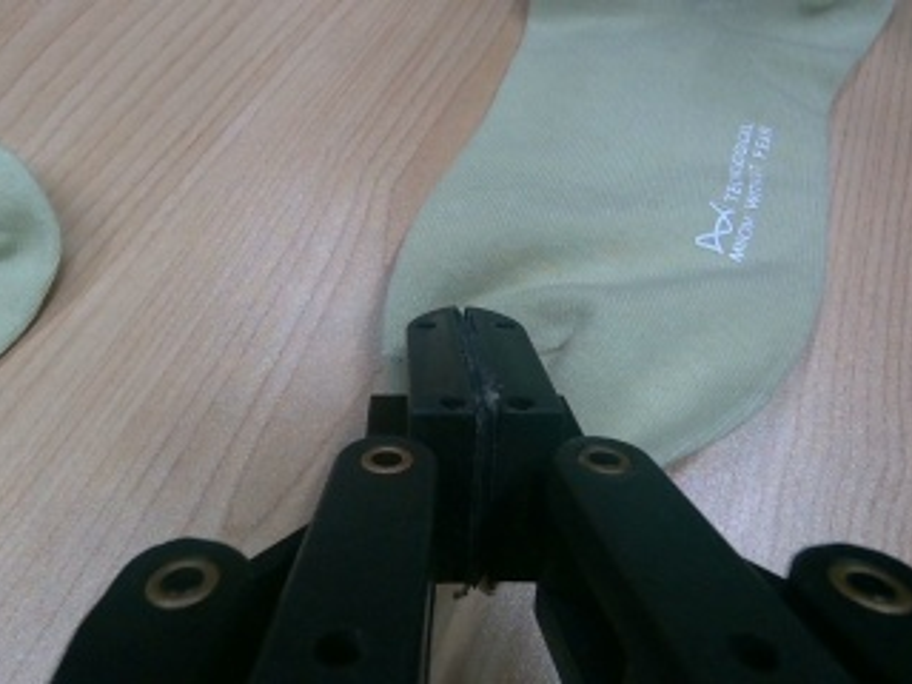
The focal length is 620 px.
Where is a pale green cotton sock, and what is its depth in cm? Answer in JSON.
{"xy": [622, 223], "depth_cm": 11.9}
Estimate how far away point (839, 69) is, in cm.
15.6
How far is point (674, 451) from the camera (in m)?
0.099
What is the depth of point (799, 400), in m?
0.112
